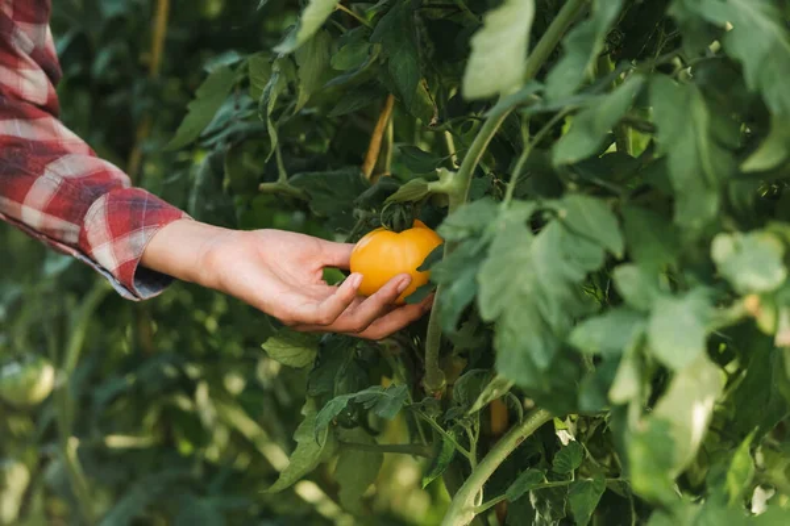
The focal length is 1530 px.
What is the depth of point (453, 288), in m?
0.870
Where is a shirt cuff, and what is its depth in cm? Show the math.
Location: (127, 238)
Opposite edges: (123, 188), (132, 299)
Apparent size = sqrt((132 - 123)^2 + (299 - 188)^2) = 111 px
Real size ≈ 9.1 cm
Depth = focal length * real size / apparent size = 1530 * 9.1 / 111 = 125.4 cm
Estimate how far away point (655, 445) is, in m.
0.823
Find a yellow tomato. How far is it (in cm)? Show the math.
Location: (394, 257)
Opposite edges: (352, 271), (439, 237)
Apparent size = sqrt((439 - 352)^2 + (271 - 237)^2) = 93 px
Real size ≈ 6.6 cm
Depth = focal length * real size / apparent size = 1530 * 6.6 / 93 = 108.6 cm
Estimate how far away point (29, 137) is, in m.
1.324
